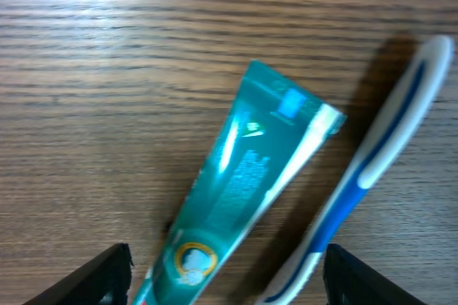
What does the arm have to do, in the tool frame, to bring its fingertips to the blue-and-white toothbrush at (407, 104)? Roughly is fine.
0.05 meters right, 0.05 meters up, 0.01 meters forward.
